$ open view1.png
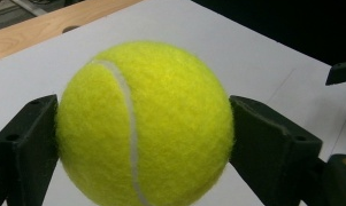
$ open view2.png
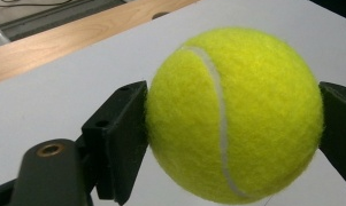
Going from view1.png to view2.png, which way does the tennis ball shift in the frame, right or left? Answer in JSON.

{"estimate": "right"}

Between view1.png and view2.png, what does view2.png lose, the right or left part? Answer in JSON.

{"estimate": "right"}

